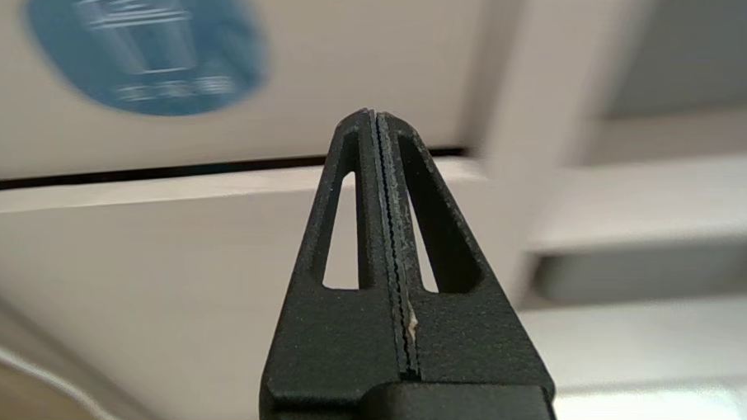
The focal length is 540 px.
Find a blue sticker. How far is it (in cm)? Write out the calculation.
Location: (142, 22)
Edges: (32, 30), (262, 42)
Size in the image = sqrt((262 - 32)^2 + (42 - 30)^2) = 230 px
Real size: about 9.7 cm
Depth = focal length * real size / size in the image = 540 * 9.7 / 230 = 22.8 cm
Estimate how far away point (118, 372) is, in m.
0.559
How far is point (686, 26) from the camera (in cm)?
39.0
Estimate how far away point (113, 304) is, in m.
0.427
